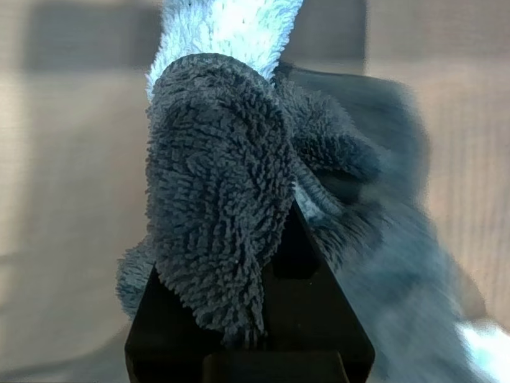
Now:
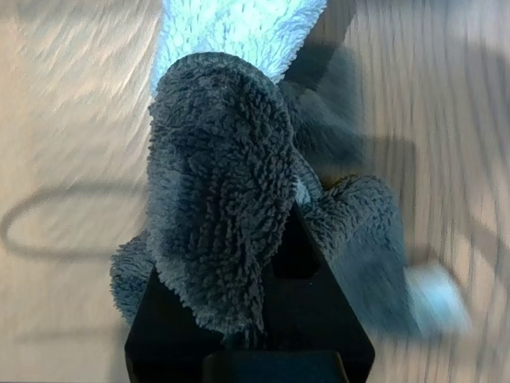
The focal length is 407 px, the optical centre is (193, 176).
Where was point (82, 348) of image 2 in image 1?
out of view
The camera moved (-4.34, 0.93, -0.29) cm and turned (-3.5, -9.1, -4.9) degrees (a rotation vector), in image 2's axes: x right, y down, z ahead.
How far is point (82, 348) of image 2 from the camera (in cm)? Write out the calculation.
Match in image 1: out of view, so can't triangulate
Depth ≈ 27.2 cm
